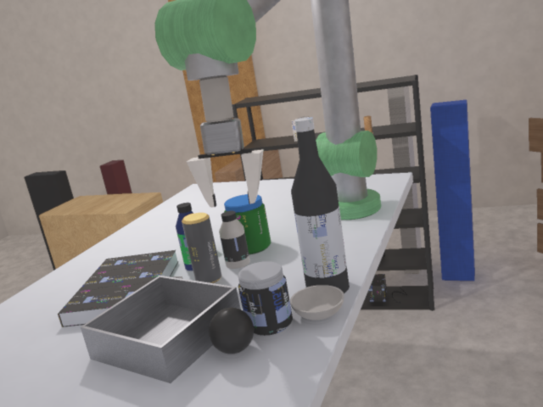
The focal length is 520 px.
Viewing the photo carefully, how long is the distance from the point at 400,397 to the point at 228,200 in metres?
1.00

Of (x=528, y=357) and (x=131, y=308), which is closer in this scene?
(x=131, y=308)

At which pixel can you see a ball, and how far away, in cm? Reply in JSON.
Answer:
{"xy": [231, 331], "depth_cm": 73.2}

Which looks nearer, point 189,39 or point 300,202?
point 189,39

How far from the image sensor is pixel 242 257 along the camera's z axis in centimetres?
105.0

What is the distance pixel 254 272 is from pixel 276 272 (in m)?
0.04

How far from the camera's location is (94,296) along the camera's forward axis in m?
0.97

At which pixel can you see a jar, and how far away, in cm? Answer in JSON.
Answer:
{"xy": [265, 297], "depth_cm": 77.1}

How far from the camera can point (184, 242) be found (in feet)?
3.48

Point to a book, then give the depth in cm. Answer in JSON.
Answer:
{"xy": [115, 284], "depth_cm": 100.5}

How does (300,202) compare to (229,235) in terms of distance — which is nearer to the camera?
(300,202)

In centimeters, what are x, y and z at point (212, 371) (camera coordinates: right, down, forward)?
(-8.3, 23.8, 73.2)

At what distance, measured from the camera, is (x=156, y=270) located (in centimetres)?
104.0

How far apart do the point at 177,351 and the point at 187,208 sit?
1.241 feet

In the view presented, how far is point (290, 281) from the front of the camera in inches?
37.70

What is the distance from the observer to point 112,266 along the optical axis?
3.598ft

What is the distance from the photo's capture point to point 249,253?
1103 millimetres

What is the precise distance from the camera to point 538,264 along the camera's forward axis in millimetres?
2381

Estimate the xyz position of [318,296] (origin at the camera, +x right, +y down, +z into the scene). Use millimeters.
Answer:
(78, 155, 864)

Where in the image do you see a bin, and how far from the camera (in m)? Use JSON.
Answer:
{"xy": [157, 325], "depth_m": 0.878}

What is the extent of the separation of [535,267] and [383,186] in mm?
1350
